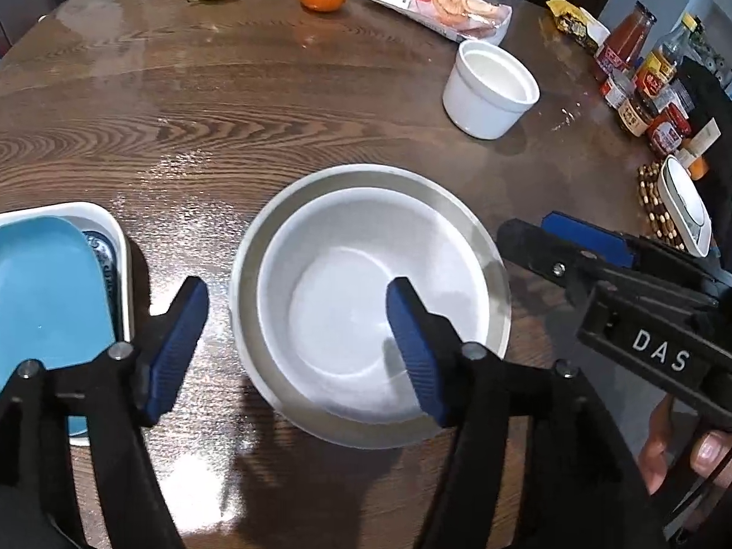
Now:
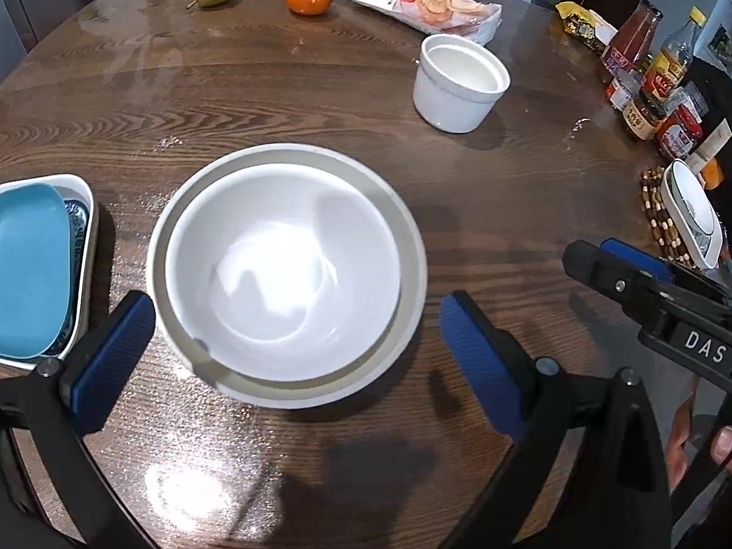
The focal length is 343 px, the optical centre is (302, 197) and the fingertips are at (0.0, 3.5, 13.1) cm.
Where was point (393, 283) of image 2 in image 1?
[481, 304]
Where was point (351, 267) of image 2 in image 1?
[428, 287]
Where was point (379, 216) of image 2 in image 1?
[460, 237]
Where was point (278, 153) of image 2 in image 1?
[353, 175]
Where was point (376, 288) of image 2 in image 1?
[460, 308]
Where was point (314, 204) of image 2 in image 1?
[393, 226]
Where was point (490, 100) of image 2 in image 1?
[522, 110]
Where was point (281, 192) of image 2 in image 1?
[362, 217]
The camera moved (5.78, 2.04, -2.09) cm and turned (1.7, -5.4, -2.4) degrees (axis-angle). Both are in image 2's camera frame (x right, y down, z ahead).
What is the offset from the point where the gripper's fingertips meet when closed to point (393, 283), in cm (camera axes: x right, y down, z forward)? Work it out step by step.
Match in image 1: (481, 304)
Lens distortion: too large to triangulate
Depth: about 16.1 cm
Right of the camera: about 4.4 cm
Down from the camera: about 4.2 cm
Offset = (right, down, depth) - fingertips = (4.4, 4.2, 16.1) - (0.0, 3.5, 13.1) = (4.4, 0.7, 3.0) cm
Between the fingers? no
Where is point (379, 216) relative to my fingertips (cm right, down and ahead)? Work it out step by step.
Match in image 1: (460, 237)
Lens distortion: too large to triangulate
Depth: about 18.1 cm
Right of the camera = (x - centre x) * depth / focal length = (379 - 302) * 18.1 / 343 = 4.1 cm
Down from the camera = (y - centre y) * depth / focal length = (216 - 197) * 18.1 / 343 = 1.0 cm
Offset = (right, down, depth) - fingertips = (4.1, 1.0, 18.1) - (0.0, 3.5, 13.1) = (4.1, -2.5, 5.0) cm
Between the fingers? no
